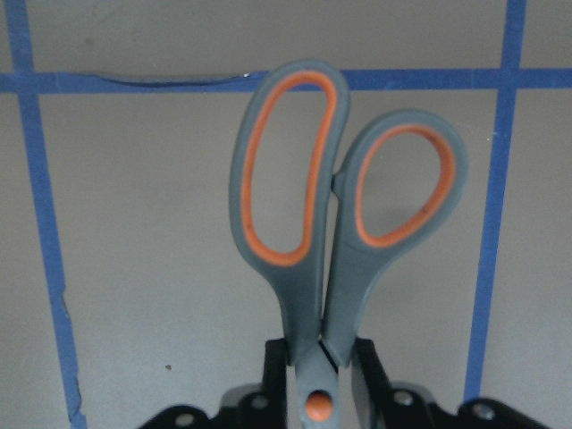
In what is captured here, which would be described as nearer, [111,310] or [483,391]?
[111,310]

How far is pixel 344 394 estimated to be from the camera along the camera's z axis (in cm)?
24.8

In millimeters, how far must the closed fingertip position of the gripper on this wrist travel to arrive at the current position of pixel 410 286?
96

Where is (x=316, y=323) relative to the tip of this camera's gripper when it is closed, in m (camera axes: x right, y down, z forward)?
(-0.002, -0.020, -0.016)

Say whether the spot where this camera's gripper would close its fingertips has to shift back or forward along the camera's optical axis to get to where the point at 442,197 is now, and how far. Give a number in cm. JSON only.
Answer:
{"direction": "forward", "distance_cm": 2.2}

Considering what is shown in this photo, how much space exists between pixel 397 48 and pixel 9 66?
18.8 cm

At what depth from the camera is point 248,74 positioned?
20.4 cm

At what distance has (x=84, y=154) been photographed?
8.26 inches

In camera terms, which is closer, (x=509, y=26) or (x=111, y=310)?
(x=509, y=26)

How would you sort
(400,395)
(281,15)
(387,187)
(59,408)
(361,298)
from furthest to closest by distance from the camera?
1. (59,408)
2. (387,187)
3. (281,15)
4. (361,298)
5. (400,395)

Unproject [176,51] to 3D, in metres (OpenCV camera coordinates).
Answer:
(-0.053, -0.080, 0.200)

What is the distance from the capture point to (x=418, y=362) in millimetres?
247

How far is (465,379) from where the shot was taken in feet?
0.826

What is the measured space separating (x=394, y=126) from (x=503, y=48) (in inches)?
4.12

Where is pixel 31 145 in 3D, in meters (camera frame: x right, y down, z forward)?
(-0.128, -0.036, 0.207)

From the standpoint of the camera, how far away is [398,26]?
0.202 meters

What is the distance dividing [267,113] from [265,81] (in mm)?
11

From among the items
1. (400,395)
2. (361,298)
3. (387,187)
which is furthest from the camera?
(387,187)

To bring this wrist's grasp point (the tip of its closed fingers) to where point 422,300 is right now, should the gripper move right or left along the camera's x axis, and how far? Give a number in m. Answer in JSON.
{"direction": "right", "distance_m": 0.065}

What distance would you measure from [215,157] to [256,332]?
0.102m

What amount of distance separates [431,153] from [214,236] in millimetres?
123

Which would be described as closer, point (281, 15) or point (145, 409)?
point (281, 15)

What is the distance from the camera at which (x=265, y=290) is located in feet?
0.762

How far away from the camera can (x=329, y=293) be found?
144 millimetres

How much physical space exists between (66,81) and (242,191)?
0.370ft

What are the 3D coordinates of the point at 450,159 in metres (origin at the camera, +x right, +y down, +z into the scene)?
(0.076, -0.026, 0.193)

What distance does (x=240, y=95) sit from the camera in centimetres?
20.6
